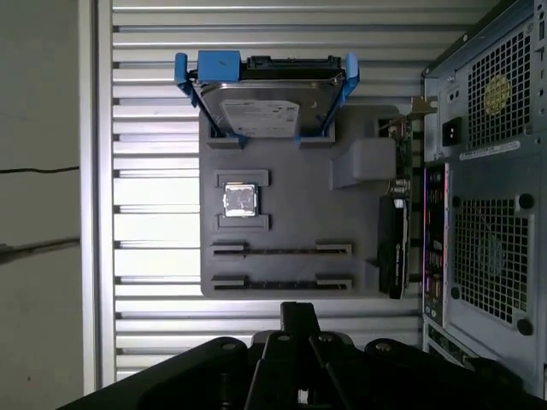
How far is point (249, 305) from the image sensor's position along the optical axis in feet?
1.219

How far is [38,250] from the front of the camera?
54.3 cm

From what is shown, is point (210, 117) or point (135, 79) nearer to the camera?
point (210, 117)

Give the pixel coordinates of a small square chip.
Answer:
(240, 201)

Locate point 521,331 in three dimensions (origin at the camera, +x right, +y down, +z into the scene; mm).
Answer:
(162, 81, 219)

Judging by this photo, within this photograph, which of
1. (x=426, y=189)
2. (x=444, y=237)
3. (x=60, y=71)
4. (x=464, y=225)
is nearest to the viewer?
(x=464, y=225)

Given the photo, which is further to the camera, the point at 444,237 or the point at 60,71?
the point at 60,71

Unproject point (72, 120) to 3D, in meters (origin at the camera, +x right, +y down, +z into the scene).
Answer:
(-0.699, -0.305, 1.158)

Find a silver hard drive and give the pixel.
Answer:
[269, 106]

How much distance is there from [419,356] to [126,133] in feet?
1.188

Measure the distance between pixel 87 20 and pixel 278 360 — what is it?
0.418 m

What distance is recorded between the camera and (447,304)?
31.1 cm

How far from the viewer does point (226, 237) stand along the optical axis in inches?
14.14

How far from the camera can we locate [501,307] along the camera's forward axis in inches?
9.44

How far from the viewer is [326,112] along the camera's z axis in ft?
0.891

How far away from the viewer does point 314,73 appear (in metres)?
0.214

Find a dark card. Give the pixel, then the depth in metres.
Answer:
(393,248), 0.294 metres

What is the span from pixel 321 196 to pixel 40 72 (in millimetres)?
1261

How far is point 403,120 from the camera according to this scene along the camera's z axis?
0.282m

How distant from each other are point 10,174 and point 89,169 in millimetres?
1075
